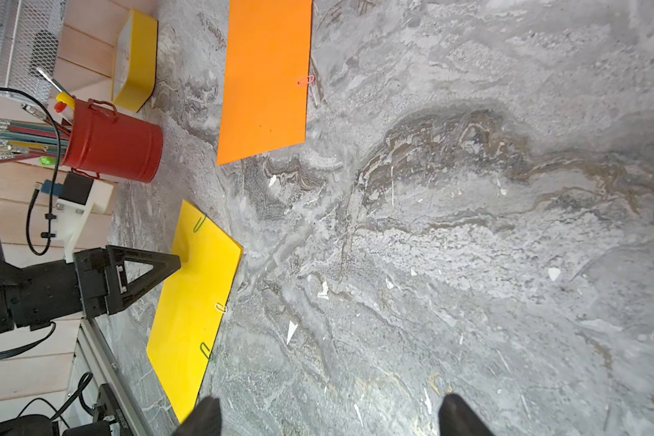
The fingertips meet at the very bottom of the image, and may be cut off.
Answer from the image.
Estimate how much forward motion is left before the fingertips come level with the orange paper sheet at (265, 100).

31.3 cm ahead.

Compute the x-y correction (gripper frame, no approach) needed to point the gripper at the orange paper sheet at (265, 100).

You'd move 7.4 cm left and 3.0 cm up.

